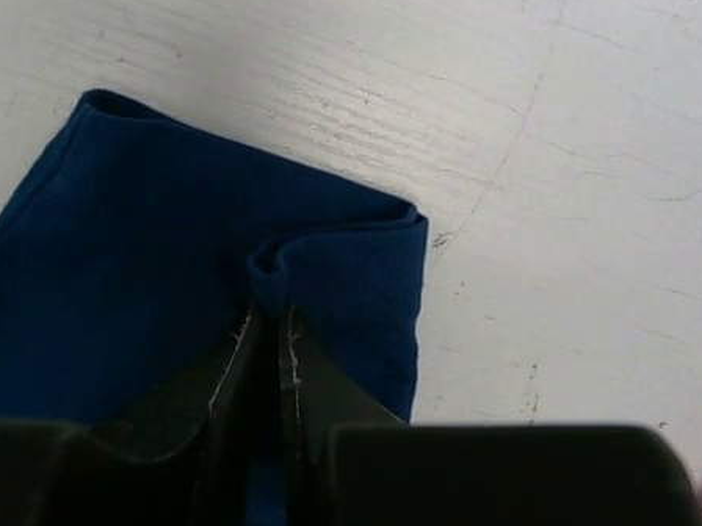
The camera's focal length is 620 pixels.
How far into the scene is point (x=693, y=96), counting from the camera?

Roughly 17.5 centimetres.

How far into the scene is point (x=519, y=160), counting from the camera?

Roughly 17.0 centimetres.

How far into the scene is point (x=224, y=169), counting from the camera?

Roughly 15.0 centimetres.

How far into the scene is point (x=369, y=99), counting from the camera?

Roughly 15.7 centimetres.

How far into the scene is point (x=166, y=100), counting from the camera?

Roughly 14.7 centimetres.

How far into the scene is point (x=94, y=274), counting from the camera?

Roughly 15.2 centimetres.

